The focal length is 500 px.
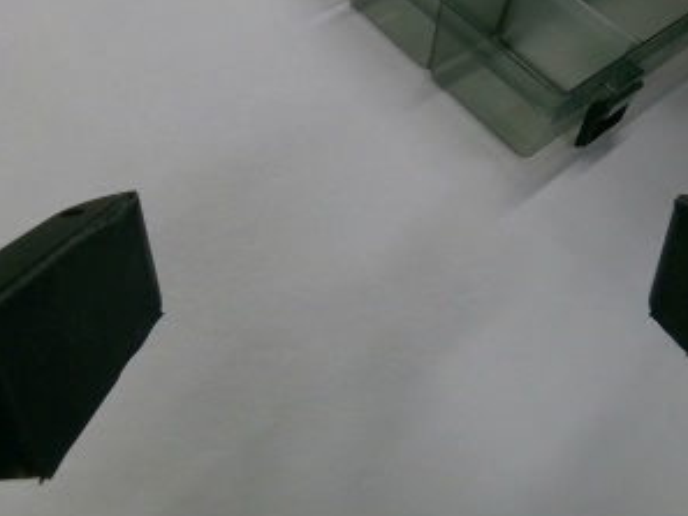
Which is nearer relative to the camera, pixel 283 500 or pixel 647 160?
pixel 283 500

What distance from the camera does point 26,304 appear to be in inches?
2.44

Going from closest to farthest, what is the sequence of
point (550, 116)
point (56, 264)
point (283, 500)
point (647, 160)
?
point (56, 264)
point (283, 500)
point (550, 116)
point (647, 160)

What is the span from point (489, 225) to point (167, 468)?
14.4 centimetres

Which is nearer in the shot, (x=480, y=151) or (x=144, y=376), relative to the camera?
(x=144, y=376)

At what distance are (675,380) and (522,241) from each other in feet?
0.243

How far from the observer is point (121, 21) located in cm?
24.7

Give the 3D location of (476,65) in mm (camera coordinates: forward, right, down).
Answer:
(203, 54, -79)

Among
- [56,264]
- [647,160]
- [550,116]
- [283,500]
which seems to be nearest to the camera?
[56,264]

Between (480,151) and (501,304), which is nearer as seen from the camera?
(501,304)

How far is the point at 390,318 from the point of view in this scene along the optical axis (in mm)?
183

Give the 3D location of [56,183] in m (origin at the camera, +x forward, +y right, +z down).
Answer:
(0.205, -0.113, -0.029)

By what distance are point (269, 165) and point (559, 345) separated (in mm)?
134

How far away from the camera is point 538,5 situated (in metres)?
0.216

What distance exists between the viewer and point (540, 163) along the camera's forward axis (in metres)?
0.215

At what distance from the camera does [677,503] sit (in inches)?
6.15

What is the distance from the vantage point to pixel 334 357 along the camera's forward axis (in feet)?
0.577

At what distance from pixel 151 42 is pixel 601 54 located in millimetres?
203

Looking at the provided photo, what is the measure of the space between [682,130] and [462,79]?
4.28 inches

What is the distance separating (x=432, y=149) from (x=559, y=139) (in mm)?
59

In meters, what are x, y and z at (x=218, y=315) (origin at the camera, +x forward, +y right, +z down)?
(0.182, -0.044, 0.021)

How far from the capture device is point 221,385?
0.171 meters

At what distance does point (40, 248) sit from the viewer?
68mm
